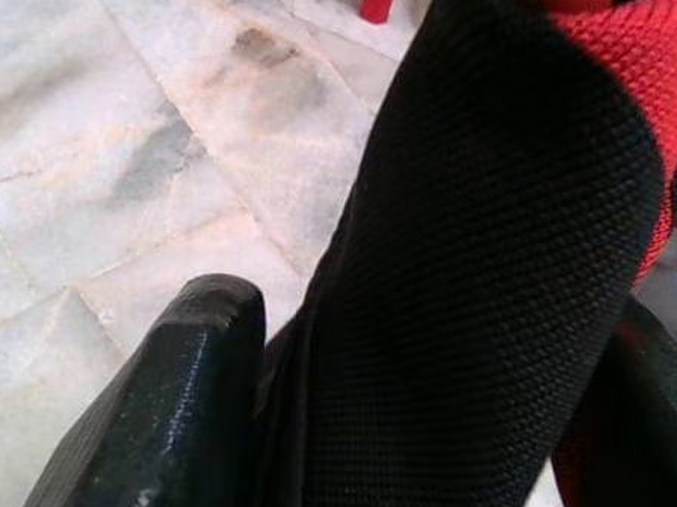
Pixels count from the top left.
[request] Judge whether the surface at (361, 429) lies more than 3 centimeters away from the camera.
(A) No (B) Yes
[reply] B
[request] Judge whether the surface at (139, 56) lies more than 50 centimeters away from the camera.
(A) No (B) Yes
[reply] B
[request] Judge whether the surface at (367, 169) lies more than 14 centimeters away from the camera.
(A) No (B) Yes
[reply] A
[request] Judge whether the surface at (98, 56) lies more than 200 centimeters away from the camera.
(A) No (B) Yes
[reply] A
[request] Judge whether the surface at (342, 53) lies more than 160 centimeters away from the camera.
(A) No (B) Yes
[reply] A
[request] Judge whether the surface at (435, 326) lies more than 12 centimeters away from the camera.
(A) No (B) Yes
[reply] A
